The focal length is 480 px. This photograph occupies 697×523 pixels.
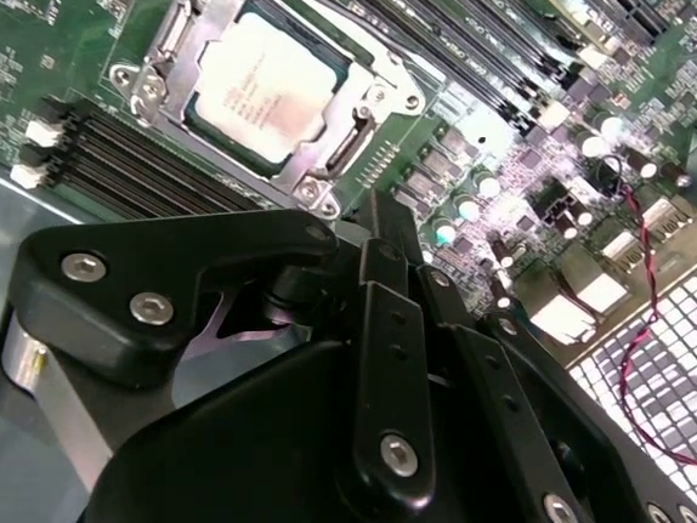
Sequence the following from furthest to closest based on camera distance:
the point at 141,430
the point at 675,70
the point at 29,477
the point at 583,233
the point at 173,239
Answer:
1. the point at 583,233
2. the point at 675,70
3. the point at 29,477
4. the point at 173,239
5. the point at 141,430

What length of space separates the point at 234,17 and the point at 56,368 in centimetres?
13.4

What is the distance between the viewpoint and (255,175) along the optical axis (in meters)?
0.20

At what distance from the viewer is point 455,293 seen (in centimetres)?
12.1

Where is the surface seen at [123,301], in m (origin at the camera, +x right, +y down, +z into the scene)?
(-0.033, 0.006, 0.070)

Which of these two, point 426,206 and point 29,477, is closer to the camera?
point 29,477

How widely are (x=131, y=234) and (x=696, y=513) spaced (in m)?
0.11

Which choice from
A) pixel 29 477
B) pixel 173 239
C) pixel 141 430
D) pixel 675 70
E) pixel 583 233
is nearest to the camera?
pixel 141 430

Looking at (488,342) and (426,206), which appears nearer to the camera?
(488,342)

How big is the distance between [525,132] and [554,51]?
0.098 ft

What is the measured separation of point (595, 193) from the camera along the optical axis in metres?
0.20

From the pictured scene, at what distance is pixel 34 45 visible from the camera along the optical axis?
173 mm

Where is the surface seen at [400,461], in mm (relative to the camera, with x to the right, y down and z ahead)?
(7, 26, 62)

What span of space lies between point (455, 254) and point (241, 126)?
107 millimetres

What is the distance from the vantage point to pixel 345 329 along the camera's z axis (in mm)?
92

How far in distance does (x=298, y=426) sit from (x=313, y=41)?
0.462 ft

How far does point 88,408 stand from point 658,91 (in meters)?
0.21

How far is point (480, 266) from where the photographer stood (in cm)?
22.0

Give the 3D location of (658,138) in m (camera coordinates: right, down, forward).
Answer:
(0.123, -0.049, 0.188)

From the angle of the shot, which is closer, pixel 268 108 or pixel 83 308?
pixel 83 308

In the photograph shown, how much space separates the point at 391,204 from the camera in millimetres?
152

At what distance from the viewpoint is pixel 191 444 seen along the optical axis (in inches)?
2.33

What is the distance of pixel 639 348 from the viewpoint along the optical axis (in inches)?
7.15
